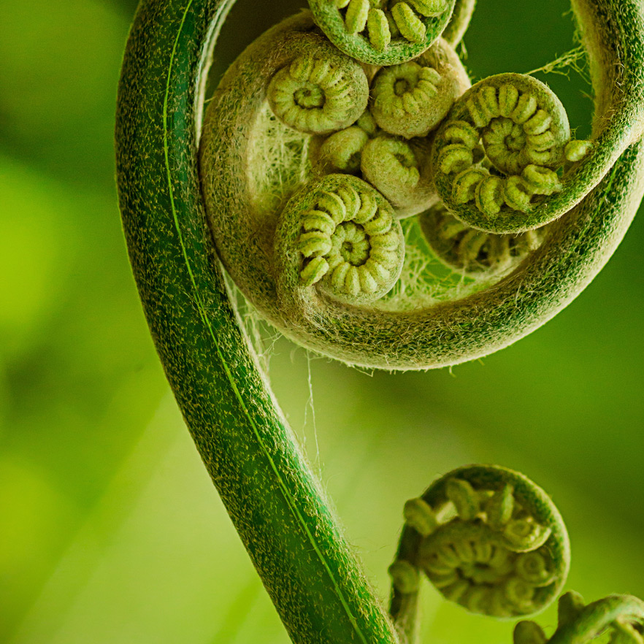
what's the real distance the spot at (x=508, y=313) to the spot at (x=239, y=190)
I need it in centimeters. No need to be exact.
Approx. 3 cm
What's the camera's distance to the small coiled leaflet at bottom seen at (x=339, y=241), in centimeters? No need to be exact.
Approx. 11 cm
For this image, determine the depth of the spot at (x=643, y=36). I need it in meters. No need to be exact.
Approx. 0.11 m
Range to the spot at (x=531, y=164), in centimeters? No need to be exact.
Approx. 11 cm
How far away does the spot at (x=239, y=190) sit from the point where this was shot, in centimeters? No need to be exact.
Approx. 12 cm
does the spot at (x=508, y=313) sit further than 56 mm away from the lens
Yep
